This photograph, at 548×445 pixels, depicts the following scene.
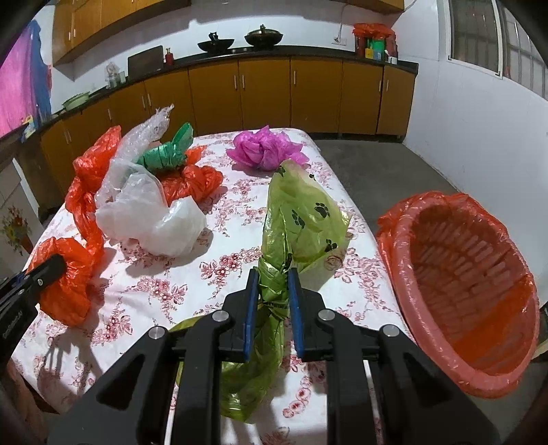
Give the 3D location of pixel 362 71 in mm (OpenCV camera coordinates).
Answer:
(713, -1211, 1262)

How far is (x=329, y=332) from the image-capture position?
70mm

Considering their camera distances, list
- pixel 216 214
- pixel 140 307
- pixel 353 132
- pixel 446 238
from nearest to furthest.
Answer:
1. pixel 140 307
2. pixel 216 214
3. pixel 446 238
4. pixel 353 132

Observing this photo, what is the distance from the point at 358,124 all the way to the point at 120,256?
1.899m

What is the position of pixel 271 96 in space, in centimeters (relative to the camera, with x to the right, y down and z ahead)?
(-1.9, -95.9, 140.1)

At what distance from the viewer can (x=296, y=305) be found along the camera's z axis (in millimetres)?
87

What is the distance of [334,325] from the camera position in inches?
2.78

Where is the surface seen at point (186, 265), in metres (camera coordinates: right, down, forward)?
(-0.081, 0.040, 0.181)

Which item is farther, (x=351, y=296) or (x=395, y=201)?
(x=395, y=201)

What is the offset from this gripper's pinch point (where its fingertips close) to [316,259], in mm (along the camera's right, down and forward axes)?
(28, -11, 12)

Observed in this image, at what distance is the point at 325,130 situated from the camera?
162.8cm

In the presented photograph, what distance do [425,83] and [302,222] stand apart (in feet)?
6.691

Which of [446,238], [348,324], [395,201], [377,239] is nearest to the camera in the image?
[348,324]

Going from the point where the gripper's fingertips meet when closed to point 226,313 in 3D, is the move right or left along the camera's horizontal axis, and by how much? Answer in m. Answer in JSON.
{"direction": "left", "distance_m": 0.020}

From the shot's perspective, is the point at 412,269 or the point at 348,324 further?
the point at 412,269

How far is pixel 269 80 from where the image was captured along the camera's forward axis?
131.0 centimetres

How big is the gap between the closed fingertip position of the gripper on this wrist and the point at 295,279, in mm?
25

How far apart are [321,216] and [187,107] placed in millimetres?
1663

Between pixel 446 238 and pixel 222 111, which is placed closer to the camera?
pixel 446 238

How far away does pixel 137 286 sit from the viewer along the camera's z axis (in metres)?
0.161

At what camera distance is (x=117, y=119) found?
50.79 inches

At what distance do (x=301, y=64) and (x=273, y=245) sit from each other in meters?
1.636

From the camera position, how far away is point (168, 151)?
0.215 meters

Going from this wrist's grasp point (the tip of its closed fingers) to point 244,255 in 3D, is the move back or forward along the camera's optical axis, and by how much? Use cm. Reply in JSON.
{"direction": "forward", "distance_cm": 6.0}

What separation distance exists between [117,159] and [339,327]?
0.221 meters

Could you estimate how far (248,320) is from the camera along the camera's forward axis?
77 mm

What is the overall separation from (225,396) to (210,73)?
170.5 cm
